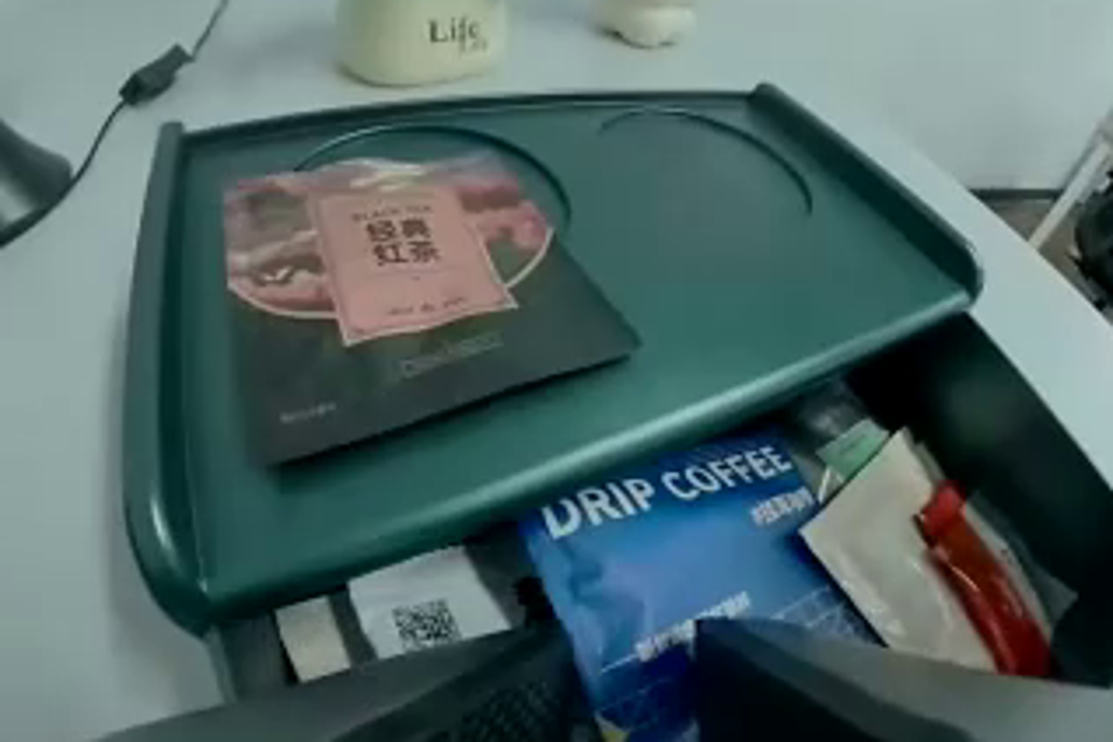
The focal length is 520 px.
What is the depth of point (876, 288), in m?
0.156
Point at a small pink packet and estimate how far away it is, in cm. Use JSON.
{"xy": [404, 257], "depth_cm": 11.6}
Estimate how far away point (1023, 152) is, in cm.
212.3
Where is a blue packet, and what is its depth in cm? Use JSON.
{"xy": [659, 547], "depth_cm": 11.8}
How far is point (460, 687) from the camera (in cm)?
7.1
